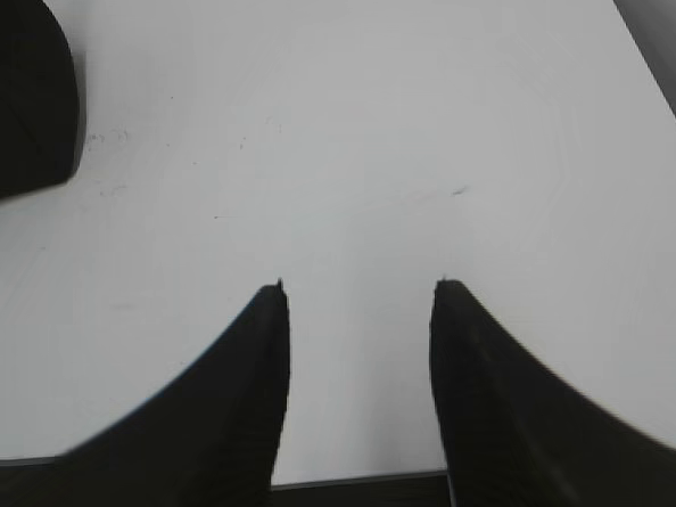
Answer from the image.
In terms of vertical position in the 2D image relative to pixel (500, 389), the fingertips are further up.
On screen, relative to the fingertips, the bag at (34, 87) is higher.
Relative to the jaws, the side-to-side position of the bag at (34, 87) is 22.0 cm left.
